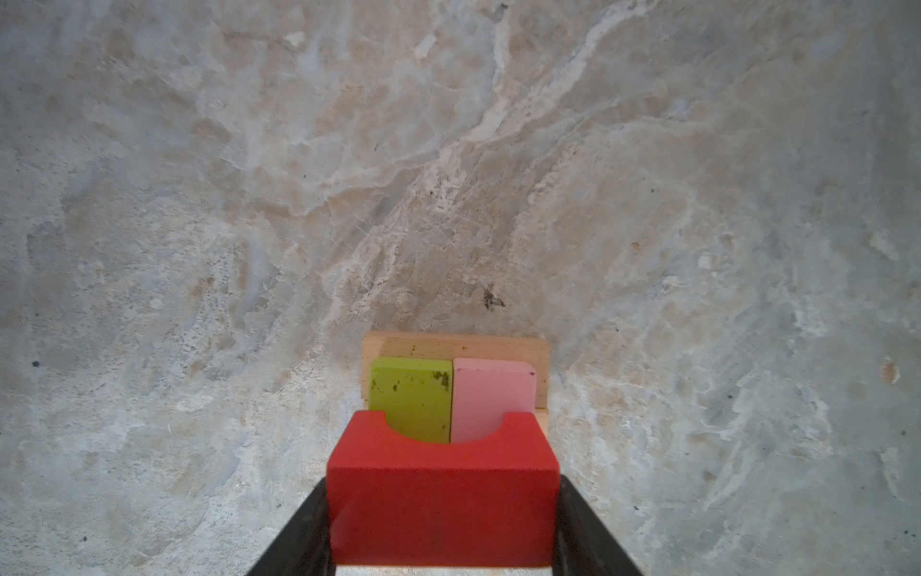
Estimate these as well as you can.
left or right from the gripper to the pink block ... Right.
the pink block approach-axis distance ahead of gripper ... 0.028 metres.
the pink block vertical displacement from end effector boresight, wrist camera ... 0.014 metres up.
